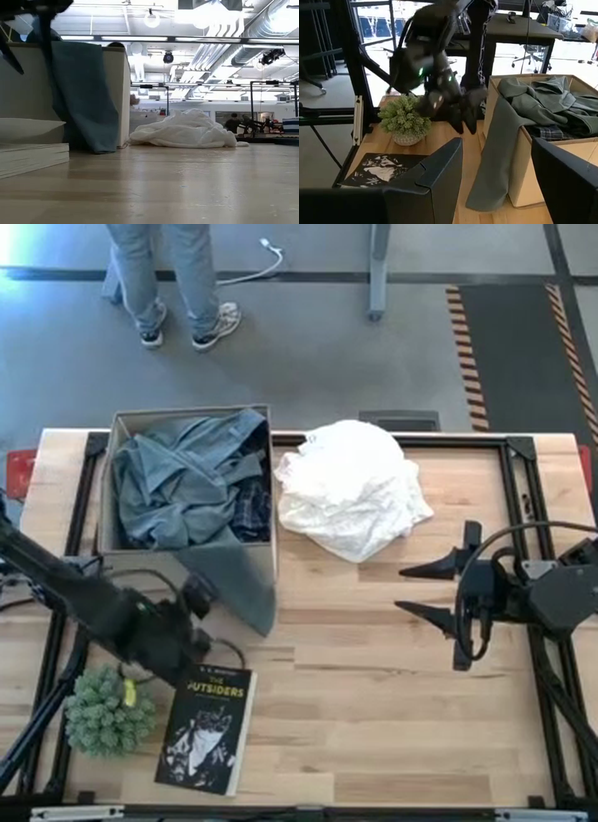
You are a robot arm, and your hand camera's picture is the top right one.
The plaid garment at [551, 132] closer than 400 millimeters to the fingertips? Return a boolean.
true
